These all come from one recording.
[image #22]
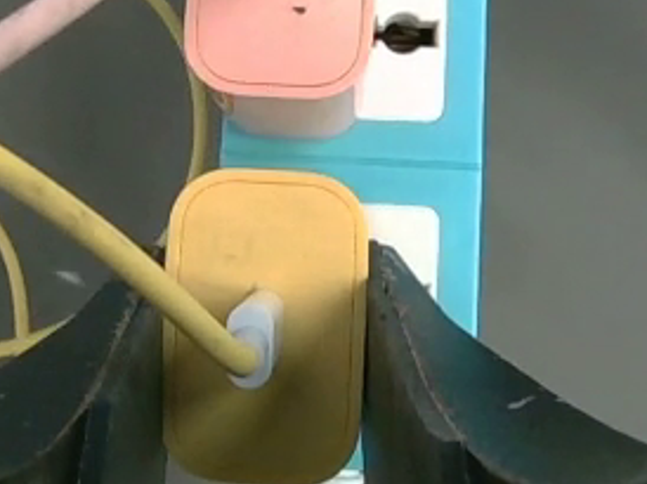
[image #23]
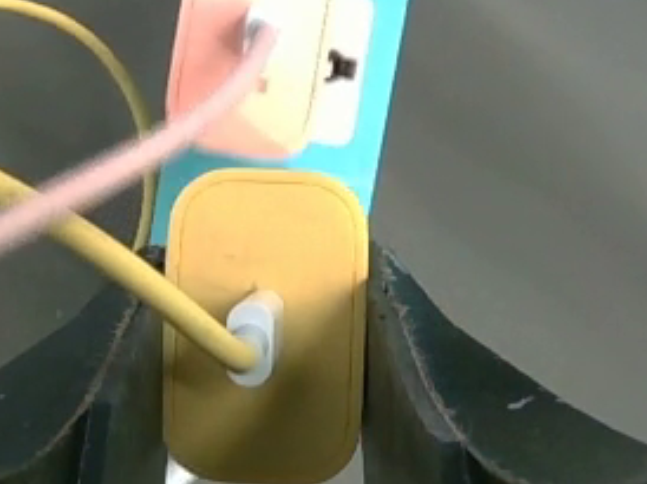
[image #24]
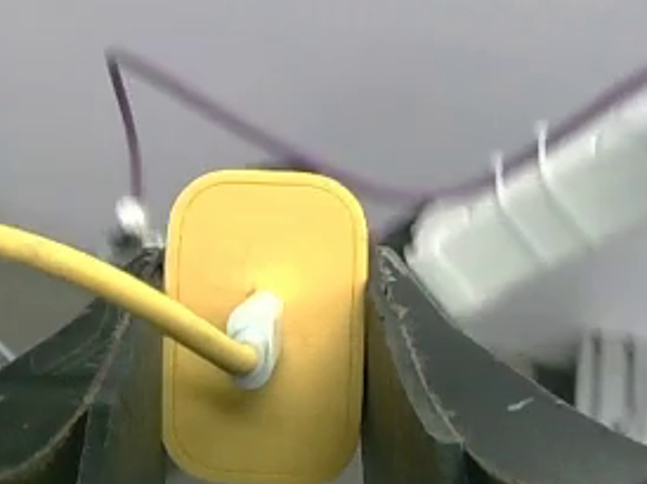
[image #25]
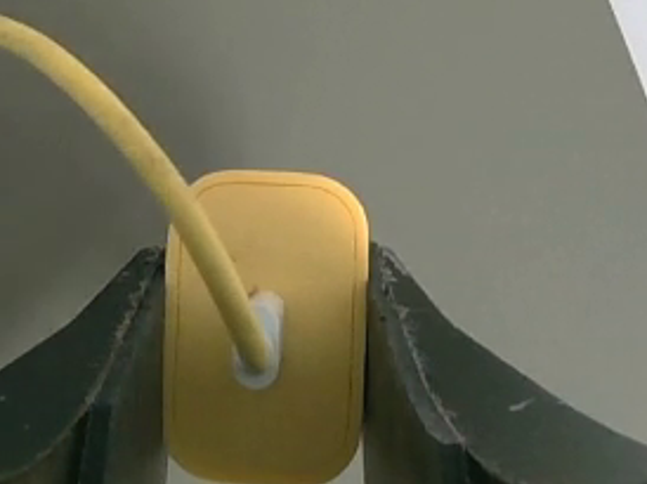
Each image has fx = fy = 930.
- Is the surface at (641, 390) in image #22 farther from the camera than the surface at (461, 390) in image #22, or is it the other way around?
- the surface at (641, 390) in image #22
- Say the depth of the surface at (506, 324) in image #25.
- 0.269 m
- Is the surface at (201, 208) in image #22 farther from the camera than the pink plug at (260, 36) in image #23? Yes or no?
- no
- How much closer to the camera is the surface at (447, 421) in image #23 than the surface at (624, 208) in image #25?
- 0.236 m
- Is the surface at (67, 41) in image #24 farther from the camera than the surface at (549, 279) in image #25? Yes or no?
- yes
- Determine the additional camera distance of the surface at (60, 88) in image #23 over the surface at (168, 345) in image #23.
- 0.157 m
